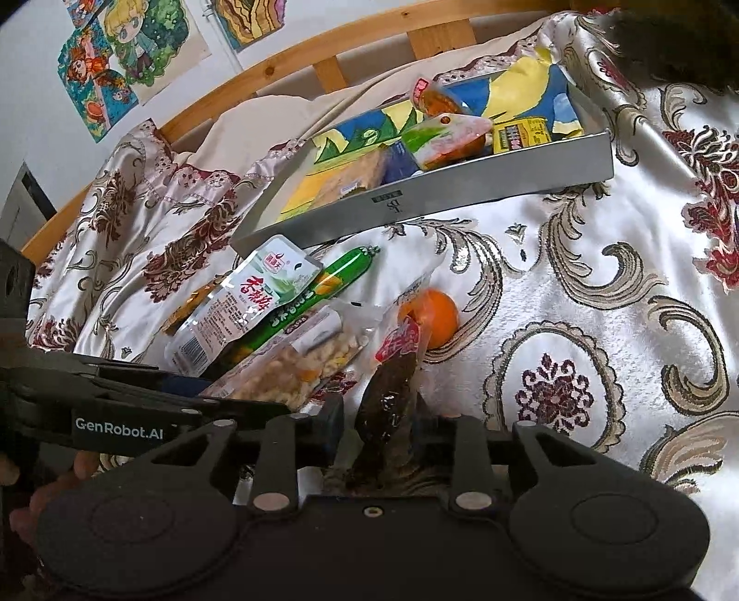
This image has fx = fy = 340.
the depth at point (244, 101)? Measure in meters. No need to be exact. 0.58
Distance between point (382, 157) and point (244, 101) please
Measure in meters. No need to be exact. 0.51
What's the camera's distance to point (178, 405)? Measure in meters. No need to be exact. 0.12
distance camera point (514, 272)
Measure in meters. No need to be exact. 0.19
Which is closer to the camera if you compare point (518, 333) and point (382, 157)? point (518, 333)
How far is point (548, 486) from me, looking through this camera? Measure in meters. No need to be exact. 0.06
